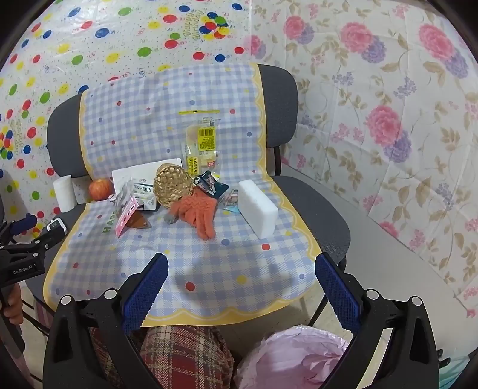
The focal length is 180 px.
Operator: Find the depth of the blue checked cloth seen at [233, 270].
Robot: around 11.1 inches
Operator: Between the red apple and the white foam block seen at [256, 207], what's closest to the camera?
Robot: the white foam block
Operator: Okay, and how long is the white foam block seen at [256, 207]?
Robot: around 4.5 inches
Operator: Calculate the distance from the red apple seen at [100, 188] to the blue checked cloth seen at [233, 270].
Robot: around 17.9 inches
